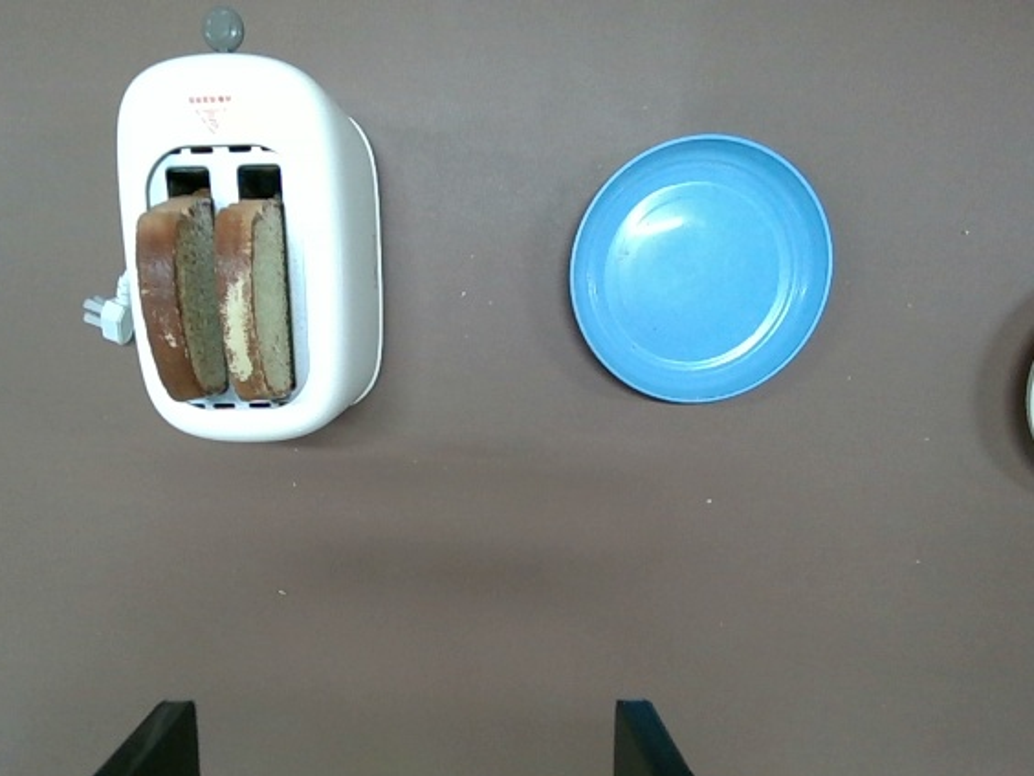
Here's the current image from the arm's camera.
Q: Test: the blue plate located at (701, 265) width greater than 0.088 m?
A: yes
